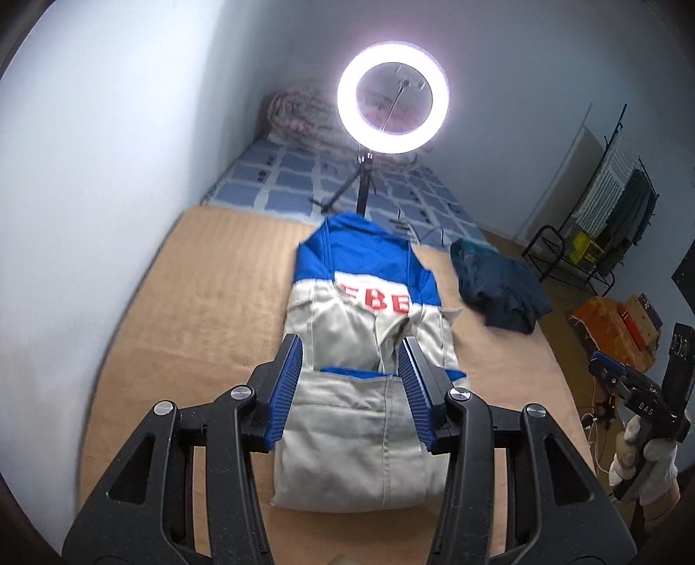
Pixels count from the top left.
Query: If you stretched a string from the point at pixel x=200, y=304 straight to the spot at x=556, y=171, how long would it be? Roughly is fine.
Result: around 250 centimetres
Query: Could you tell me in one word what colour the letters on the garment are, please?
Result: Red
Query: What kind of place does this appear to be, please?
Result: An indoor room
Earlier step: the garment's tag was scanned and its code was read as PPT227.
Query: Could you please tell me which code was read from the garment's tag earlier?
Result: PPT227
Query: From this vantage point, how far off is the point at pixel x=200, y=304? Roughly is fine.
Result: around 37 centimetres
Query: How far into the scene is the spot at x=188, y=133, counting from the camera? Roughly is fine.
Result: around 39 centimetres
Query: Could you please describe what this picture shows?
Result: A robot gripper's two fingers are over folded clothing on a flat surface, with a lit ring light on a tripod behind it and a second gripper held by a gloved hand at the right.
